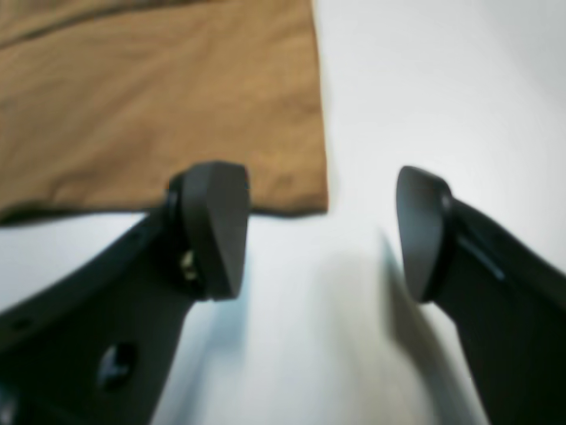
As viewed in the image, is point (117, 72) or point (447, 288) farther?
point (117, 72)

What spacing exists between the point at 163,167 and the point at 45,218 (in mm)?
70

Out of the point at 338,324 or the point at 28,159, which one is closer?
the point at 338,324

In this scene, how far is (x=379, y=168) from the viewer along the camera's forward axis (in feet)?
0.479

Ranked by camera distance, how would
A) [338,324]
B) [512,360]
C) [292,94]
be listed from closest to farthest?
[512,360], [338,324], [292,94]

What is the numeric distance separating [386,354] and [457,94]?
0.125 metres

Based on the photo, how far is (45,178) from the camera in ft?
0.664

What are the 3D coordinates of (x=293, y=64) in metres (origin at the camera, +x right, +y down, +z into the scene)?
(0.007, -0.086, 0.188)

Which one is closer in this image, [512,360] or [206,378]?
[512,360]

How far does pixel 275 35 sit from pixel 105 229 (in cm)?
15.0

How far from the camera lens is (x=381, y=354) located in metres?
0.114

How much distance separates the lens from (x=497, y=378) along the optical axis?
0.212 ft

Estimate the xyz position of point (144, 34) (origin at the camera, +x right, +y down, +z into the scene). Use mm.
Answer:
(-98, -127, 243)

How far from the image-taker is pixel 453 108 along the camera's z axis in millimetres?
148

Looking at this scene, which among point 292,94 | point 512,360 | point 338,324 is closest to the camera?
point 512,360

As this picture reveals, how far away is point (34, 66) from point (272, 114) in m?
0.206

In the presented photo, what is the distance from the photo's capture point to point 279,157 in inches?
6.40

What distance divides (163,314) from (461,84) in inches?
6.41

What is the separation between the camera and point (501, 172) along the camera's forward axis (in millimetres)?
128

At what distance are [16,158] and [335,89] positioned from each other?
201 mm

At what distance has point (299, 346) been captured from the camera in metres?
0.124

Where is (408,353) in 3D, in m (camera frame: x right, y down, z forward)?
(0.045, 0.051, 0.111)

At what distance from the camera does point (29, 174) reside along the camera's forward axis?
0.686 ft
